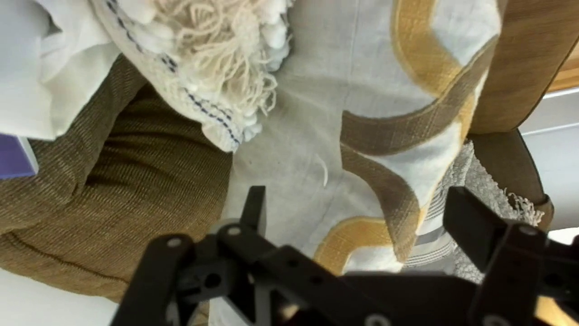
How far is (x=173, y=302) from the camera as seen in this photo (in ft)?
0.282

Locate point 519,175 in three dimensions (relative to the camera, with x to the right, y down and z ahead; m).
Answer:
(0.559, 0.028, 0.814)

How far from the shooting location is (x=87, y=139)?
29.2cm

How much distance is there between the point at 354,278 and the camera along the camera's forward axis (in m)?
0.095

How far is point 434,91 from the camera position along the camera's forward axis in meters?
0.174

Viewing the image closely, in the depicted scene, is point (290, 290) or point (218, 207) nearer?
point (290, 290)

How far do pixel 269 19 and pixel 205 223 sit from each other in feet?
1.071

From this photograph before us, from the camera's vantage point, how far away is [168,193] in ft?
1.255

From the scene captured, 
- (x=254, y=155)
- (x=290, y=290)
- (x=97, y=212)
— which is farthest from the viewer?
(x=97, y=212)

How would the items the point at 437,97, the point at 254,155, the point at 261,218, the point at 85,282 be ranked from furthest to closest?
the point at 85,282
the point at 254,155
the point at 437,97
the point at 261,218

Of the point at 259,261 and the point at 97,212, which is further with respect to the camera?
the point at 97,212

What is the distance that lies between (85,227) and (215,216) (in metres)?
0.152

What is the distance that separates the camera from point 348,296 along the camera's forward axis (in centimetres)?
7.6

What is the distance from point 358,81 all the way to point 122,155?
27.5cm

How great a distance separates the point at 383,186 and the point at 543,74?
0.720 m

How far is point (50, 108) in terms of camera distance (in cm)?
14.2

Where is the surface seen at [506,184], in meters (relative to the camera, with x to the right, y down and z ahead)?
(0.520, 0.047, 0.804)

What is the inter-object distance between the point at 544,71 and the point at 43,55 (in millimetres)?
851

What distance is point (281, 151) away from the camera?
0.212 meters

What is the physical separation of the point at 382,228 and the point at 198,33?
14.4 cm

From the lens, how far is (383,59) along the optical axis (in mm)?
173

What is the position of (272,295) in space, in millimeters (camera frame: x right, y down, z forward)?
(-5, 38, 96)

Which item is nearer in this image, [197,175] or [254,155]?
[254,155]
